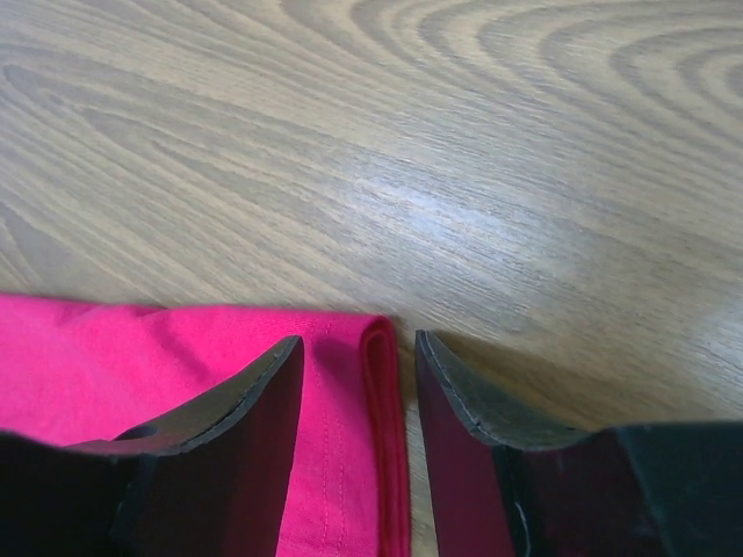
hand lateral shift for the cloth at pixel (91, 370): left by 15.0 cm
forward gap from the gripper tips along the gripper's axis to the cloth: 4.3 cm
